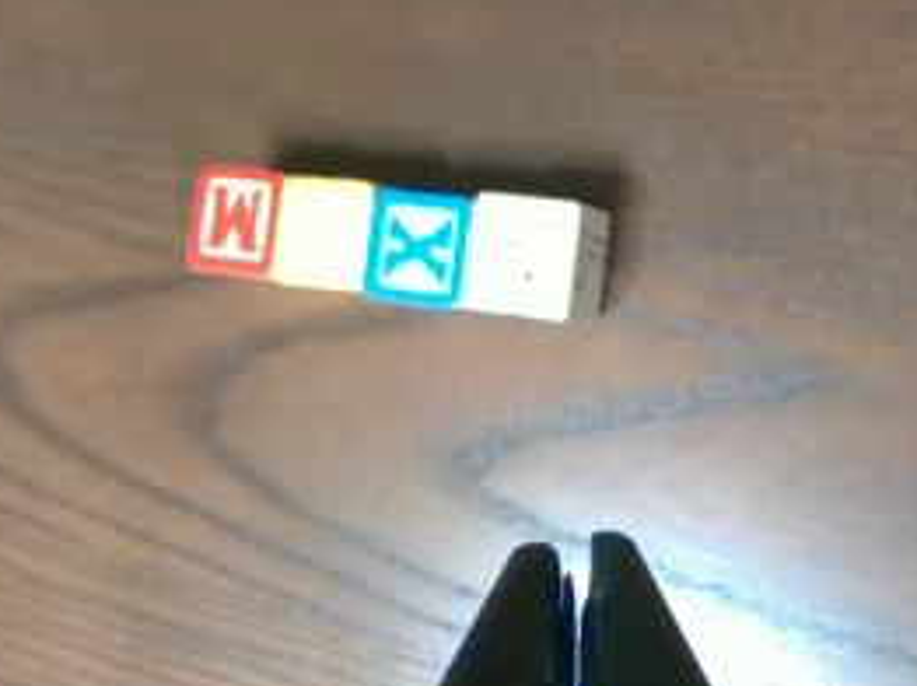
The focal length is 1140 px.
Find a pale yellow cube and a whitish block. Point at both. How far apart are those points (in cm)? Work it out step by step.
Pale yellow cube: at (327, 208), depth ≈ 32.4 cm
Whitish block: at (537, 236), depth ≈ 30.0 cm
Gap across the image ≈ 6.1 cm
Depth gap = 32.4 - 30.0 = 2.4 cm
Distance = sqrt(gap across the image^2 + depth gap^2) = sqrt(6.1^2 + 2.4^2) = 6.6 cm
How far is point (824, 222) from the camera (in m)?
0.304
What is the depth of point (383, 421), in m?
0.344
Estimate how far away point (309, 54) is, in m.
0.366
